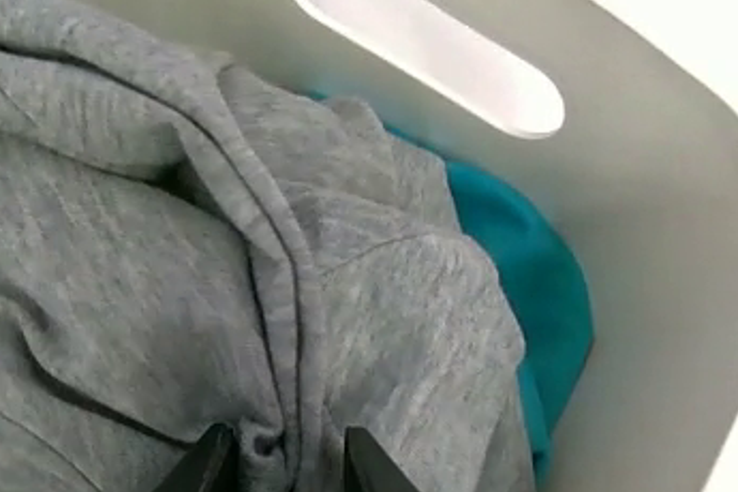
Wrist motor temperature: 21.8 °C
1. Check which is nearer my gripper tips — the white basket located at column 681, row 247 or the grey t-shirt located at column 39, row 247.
the grey t-shirt
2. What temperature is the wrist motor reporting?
The wrist motor is reporting 21.8 °C.
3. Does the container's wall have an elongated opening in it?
Yes, it does.
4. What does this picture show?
It shows a close view of crumpled fabric inside a pale container, with the tips of a gripper at the bottom edge.
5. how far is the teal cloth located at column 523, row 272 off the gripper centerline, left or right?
69 millimetres to the right
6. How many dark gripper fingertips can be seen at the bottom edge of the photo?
Two dark gripper fingertips can be seen.
